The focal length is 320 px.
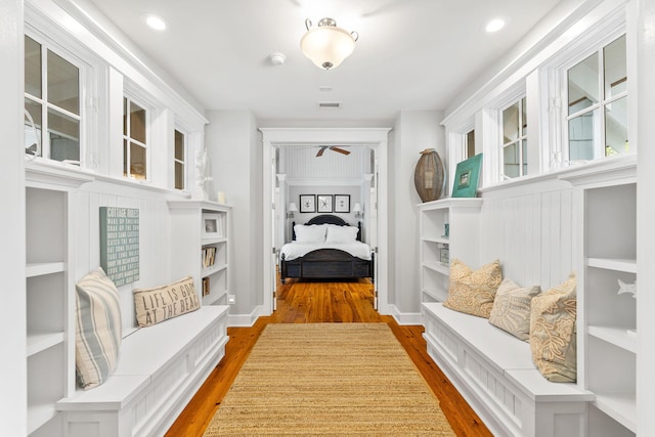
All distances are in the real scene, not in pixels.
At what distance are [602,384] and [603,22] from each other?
175cm

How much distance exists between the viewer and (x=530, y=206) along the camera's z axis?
215 centimetres

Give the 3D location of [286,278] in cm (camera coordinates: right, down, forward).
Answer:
(-83, 121, 643)

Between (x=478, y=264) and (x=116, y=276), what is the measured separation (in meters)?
2.81

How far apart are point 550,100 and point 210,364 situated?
3.02 m

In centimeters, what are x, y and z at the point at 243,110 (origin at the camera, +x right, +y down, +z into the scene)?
(-94, -121, 357)

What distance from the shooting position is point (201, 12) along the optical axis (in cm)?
196

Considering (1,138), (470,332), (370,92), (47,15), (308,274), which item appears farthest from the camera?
(308,274)

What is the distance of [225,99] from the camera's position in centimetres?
331

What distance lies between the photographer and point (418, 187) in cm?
344

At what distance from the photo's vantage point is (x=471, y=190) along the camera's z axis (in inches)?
113

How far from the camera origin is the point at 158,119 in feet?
9.05

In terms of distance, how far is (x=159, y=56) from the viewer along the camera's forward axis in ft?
8.16

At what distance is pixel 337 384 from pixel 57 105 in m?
2.44

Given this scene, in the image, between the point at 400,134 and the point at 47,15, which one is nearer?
the point at 47,15

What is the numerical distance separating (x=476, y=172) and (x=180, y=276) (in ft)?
8.96

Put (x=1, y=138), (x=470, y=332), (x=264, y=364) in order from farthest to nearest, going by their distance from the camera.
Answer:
(x=264, y=364), (x=470, y=332), (x=1, y=138)

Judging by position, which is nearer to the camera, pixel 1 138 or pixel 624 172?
pixel 1 138

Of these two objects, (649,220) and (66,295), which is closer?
(649,220)

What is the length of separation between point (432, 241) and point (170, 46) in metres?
2.81

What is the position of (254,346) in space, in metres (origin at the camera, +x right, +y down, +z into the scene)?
(-0.67, 1.17, 2.92)

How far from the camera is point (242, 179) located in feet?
11.6

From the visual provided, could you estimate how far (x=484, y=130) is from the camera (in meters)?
2.79
